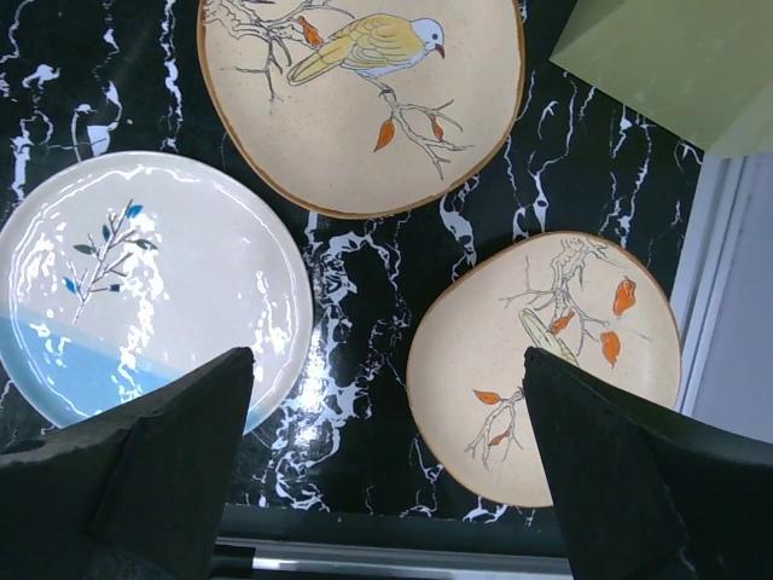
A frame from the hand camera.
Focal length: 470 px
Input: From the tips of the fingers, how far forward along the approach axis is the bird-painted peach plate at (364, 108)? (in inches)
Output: About 8.3 inches
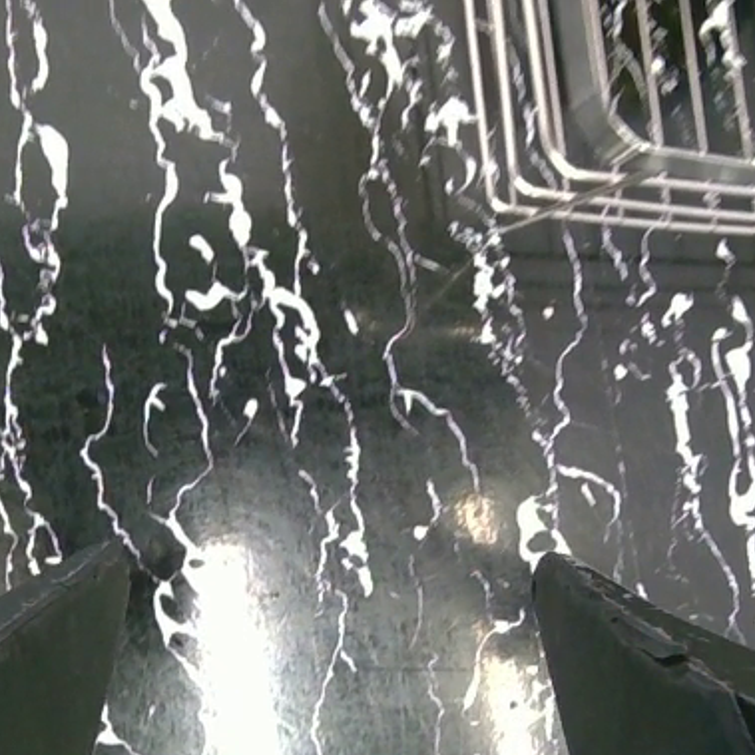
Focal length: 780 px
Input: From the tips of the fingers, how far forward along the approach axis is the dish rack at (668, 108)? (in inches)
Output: About 13.2 inches
